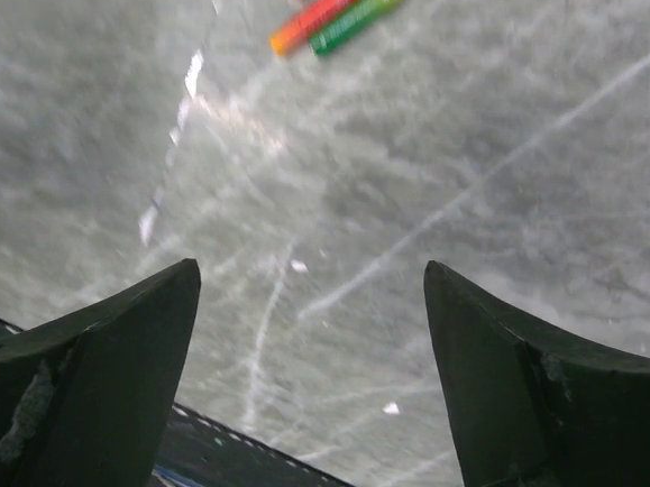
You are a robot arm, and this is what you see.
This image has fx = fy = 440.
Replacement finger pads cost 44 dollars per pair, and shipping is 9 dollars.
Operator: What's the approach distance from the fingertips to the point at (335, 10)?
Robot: approx. 10.2 centimeters
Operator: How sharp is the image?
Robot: The image is rather soft and blurry, especially around the surface and the objects at the top.
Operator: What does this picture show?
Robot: Two dark gripper fingers are over a scuffed grey surface, with an orange-red stick-like object and a green one side by side at the top edge.
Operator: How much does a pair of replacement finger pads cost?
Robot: A pair of replacement finger pads costs 44 dollars.
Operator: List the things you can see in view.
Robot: Two dark gripper fingers, an orange-red stick-like object, a green stick-like object, a marked grey surface and a black strip with pale dots.
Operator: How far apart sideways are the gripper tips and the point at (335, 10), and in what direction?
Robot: right by 0.8 centimeters
